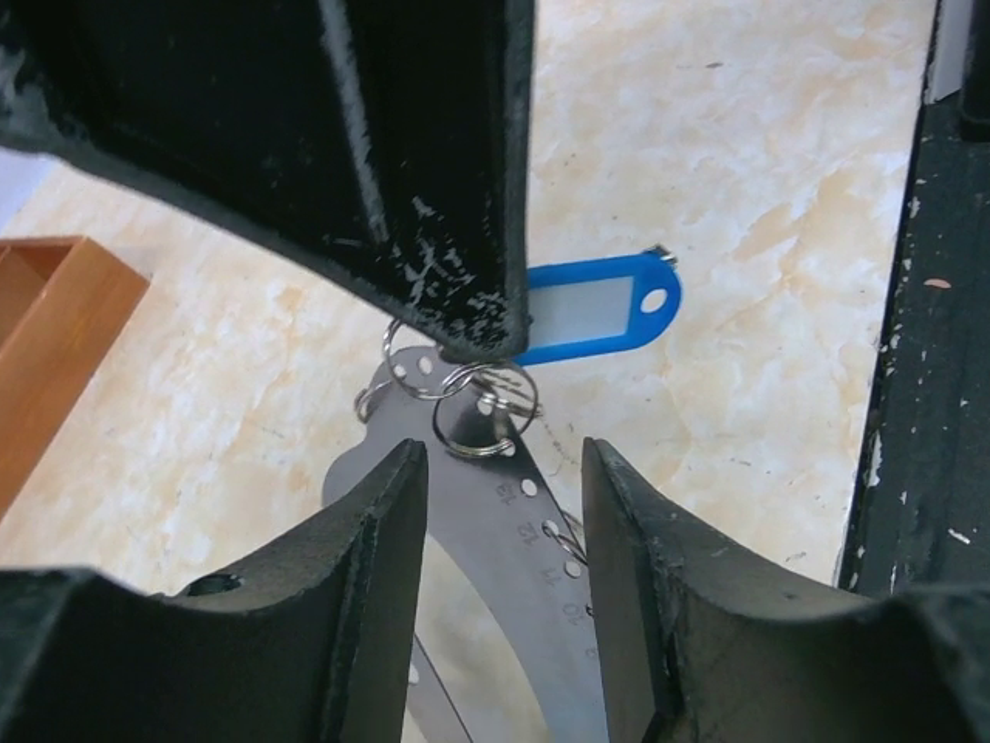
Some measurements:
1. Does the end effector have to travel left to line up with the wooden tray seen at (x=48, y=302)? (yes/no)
yes
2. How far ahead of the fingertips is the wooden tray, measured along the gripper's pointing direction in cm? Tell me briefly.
19.2 cm from the fingertips.
